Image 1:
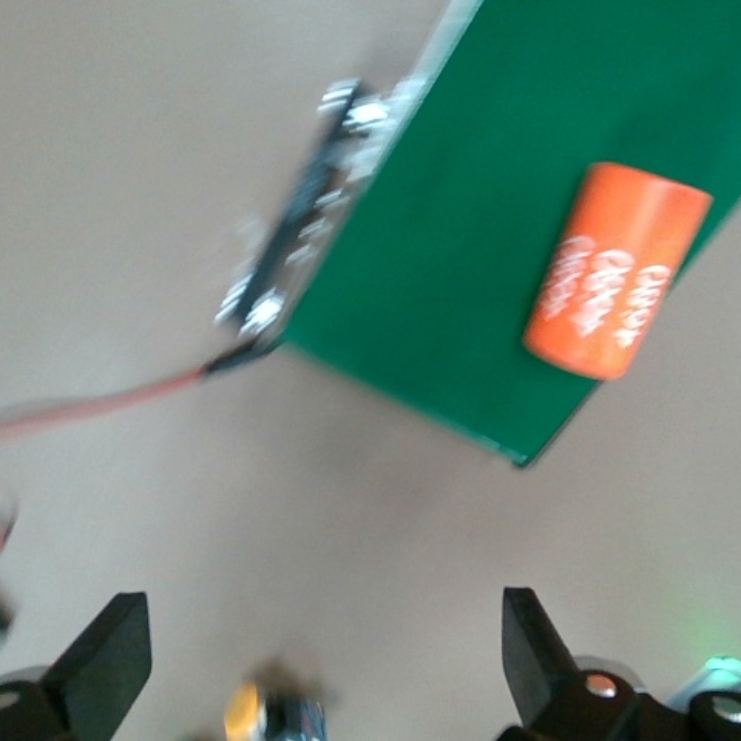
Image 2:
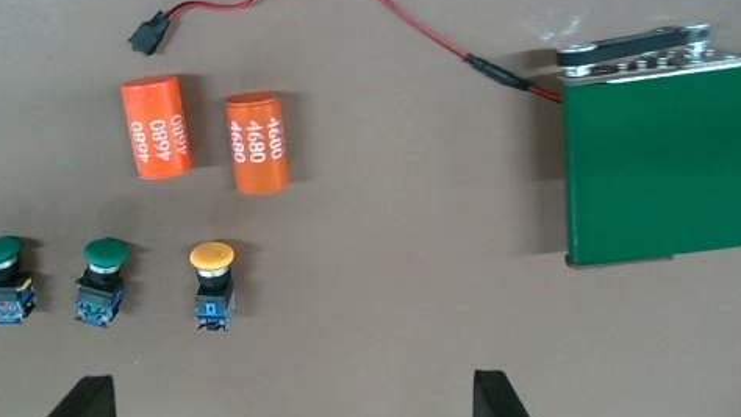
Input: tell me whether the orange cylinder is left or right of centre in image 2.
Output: left
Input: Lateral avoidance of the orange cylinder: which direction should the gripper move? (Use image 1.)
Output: left
